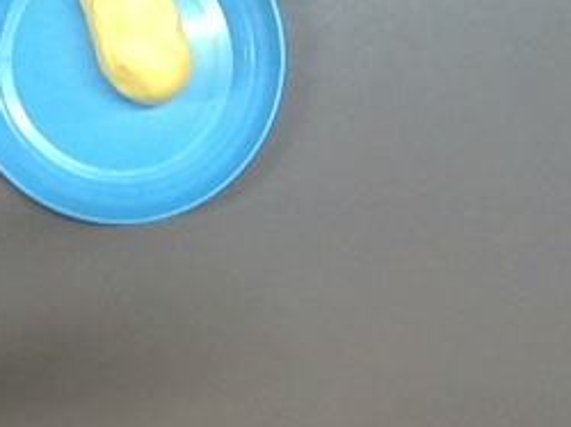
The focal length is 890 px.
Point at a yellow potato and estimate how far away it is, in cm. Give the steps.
Location: (142, 53)
Endpoints: (93, 39), (177, 11)
Span in the image = √((177 - 93)² + (39 - 11)²) = 89 px
Real span ≈ 5.1 cm
Distance from the camera = focal length · real span / span in the image = 890 · 5.1 / 89 = 51.0 cm
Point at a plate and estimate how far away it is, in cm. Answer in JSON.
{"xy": [97, 156], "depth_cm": 55.2}
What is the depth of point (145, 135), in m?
0.551
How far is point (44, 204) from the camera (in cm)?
54.6
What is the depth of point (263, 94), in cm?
54.0
